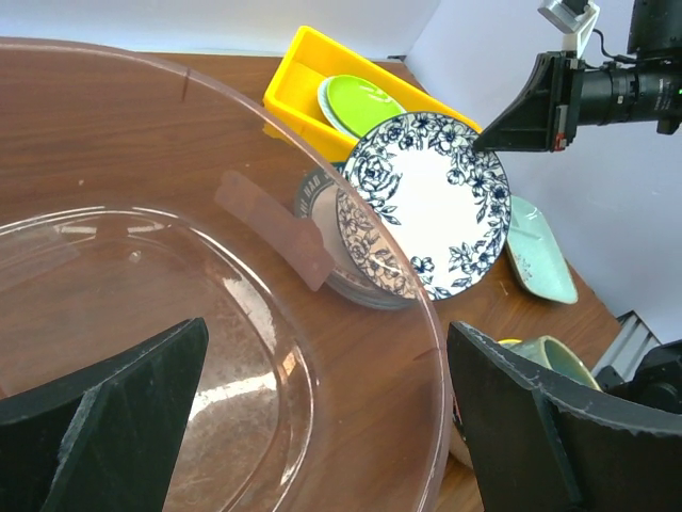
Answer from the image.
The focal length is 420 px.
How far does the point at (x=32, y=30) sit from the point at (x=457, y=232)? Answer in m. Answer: 0.562m or so.
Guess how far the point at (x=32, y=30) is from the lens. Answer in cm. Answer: About 49.0cm.
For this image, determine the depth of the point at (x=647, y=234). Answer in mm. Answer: 740mm from the camera.
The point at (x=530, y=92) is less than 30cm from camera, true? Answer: nope
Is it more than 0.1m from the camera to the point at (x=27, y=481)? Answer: nope
